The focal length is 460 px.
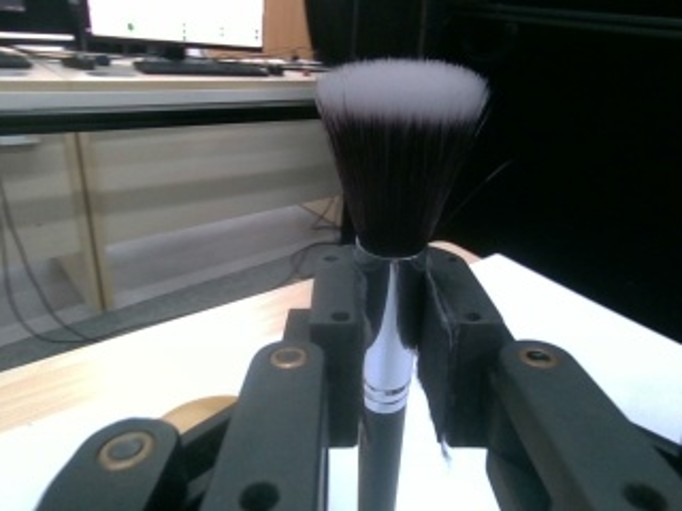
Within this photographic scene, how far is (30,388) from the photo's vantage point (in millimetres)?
396

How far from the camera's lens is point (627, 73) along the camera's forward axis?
3.408 feet

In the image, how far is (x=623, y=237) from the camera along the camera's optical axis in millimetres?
1118

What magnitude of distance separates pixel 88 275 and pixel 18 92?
1.915 feet

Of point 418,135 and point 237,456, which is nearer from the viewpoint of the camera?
point 237,456

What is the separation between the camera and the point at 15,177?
119.6 centimetres

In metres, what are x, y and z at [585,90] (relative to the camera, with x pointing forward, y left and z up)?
(1.124, -0.599, 0.406)

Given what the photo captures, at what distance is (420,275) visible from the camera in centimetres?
9.2

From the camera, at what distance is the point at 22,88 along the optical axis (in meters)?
1.10

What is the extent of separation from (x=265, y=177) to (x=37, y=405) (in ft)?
4.78

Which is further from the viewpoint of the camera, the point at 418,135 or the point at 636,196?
the point at 636,196

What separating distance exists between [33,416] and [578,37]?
1300mm

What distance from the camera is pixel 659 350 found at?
0.52 m

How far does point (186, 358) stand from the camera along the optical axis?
0.44 m

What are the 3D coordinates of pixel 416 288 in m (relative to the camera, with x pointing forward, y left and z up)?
(0.093, -0.015, -0.007)

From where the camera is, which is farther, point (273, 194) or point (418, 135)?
point (273, 194)

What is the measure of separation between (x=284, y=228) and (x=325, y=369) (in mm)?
2097
